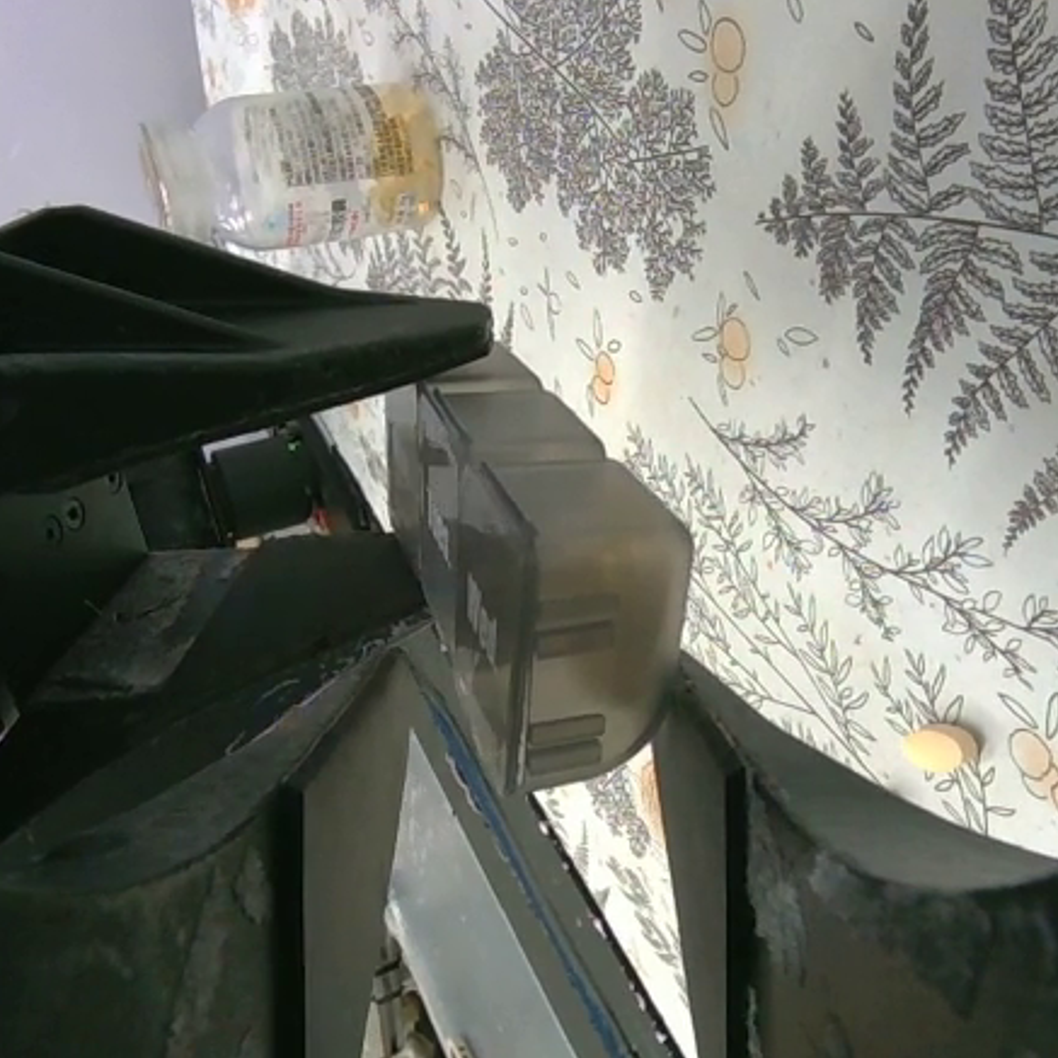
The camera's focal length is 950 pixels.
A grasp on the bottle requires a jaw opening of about 5 cm.
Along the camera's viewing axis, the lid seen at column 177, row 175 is 30 cm out.
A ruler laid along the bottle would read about 10 cm.
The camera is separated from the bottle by 31 cm.
